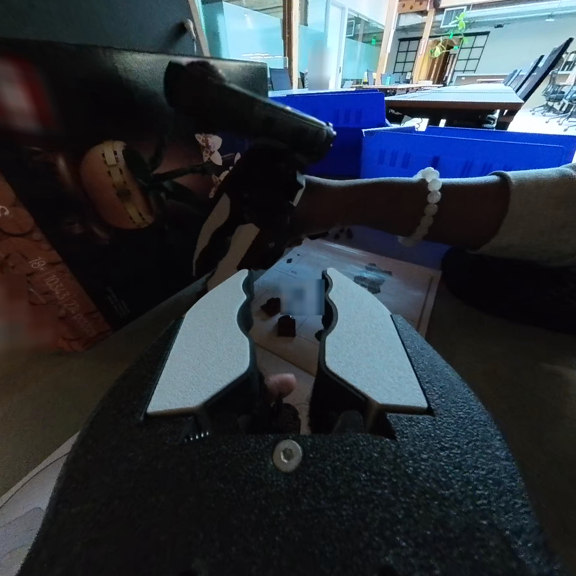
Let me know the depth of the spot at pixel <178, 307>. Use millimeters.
Roughly 244 mm.
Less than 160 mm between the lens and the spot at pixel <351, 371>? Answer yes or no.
yes
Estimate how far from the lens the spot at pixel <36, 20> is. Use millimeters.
Maybe 197 mm.
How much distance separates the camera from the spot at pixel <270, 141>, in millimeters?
It's about 176 mm away.
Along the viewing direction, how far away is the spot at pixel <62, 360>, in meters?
Close to 0.197 m.
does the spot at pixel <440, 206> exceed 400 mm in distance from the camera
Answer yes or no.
no
